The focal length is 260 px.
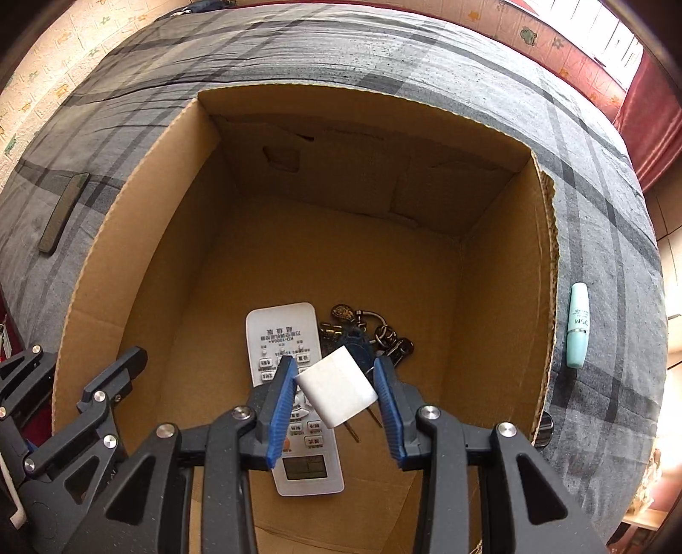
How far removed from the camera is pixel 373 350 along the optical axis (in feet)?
0.570

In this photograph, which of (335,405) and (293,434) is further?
(293,434)

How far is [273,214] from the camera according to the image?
21.4 centimetres

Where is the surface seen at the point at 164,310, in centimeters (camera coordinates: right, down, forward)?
(-12.7, 1.1, 16.3)

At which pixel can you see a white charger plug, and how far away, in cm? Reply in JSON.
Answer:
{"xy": [336, 390], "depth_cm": 10.6}

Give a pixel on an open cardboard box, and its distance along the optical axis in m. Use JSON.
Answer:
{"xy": [141, 255], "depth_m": 0.120}

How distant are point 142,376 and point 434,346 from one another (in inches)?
8.64

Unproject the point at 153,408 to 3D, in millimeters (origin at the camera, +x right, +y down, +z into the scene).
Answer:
(-150, 93, 161)

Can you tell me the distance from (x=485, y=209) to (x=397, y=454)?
0.171 metres

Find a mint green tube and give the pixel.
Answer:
(577,325)

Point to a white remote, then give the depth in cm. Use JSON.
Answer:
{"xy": [294, 468], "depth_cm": 14.7}

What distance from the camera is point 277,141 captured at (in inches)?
6.19

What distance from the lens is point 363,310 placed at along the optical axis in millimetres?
191

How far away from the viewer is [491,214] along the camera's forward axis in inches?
6.01

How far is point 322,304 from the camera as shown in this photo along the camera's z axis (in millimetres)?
193

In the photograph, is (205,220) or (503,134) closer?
(503,134)

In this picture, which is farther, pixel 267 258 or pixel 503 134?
pixel 267 258

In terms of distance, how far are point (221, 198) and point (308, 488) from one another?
234mm

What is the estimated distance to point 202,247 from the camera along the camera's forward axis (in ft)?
0.638

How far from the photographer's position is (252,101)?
125 mm
